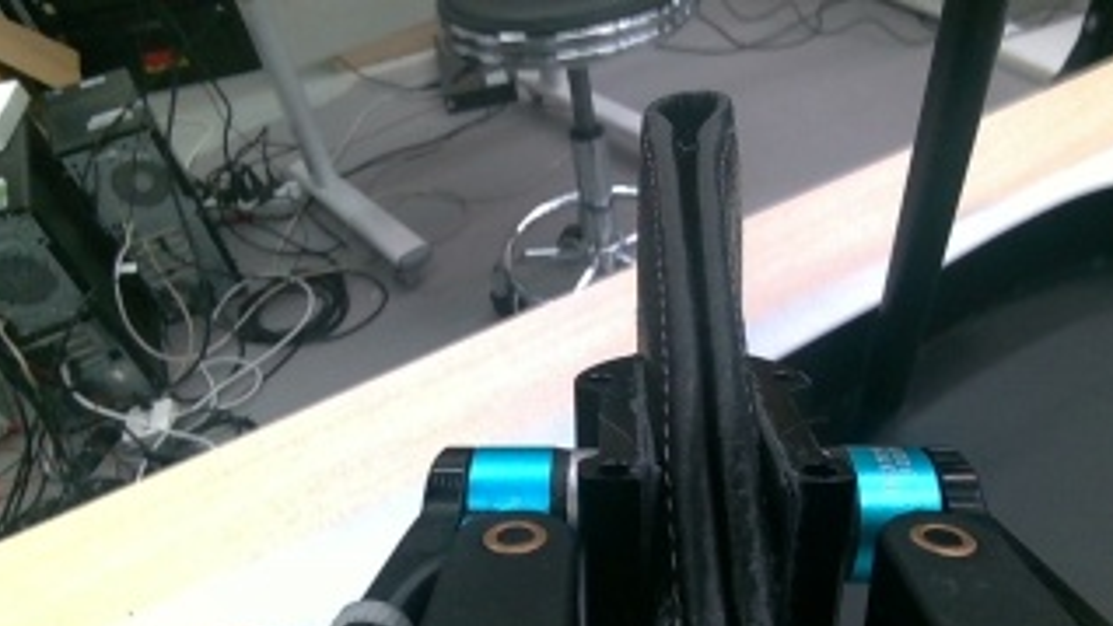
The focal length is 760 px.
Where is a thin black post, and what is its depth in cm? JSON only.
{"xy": [967, 43], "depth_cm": 14.5}
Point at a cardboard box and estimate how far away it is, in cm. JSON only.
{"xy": [29, 61], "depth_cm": 178.0}
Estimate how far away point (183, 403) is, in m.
1.198
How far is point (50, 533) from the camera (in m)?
0.224
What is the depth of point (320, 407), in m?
0.251
